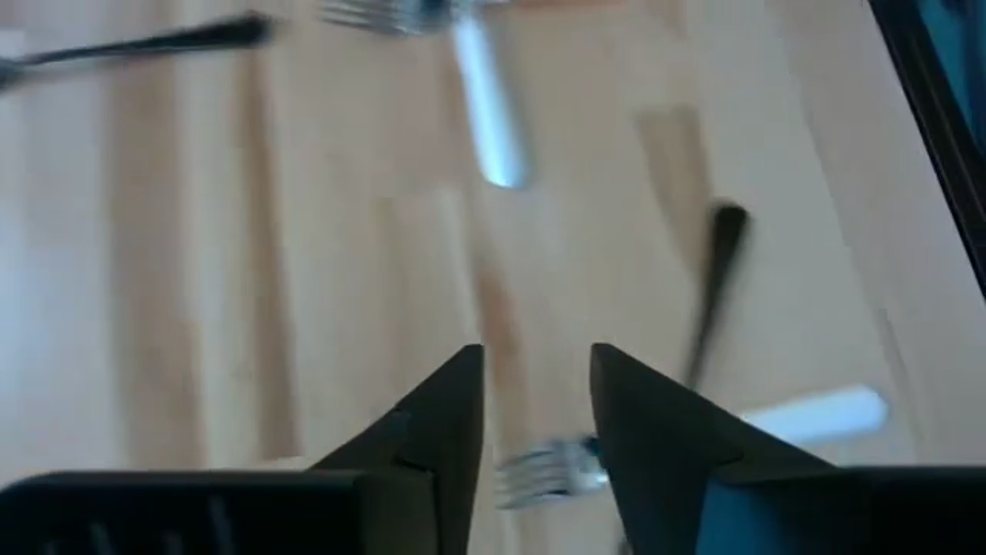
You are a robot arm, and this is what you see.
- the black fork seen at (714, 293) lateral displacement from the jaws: 4 inches right
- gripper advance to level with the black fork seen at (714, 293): 5 inches
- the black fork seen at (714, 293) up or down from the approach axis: down
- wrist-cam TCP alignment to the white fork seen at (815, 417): 5 inches right and 3 inches down
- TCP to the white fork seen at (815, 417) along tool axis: 4 inches
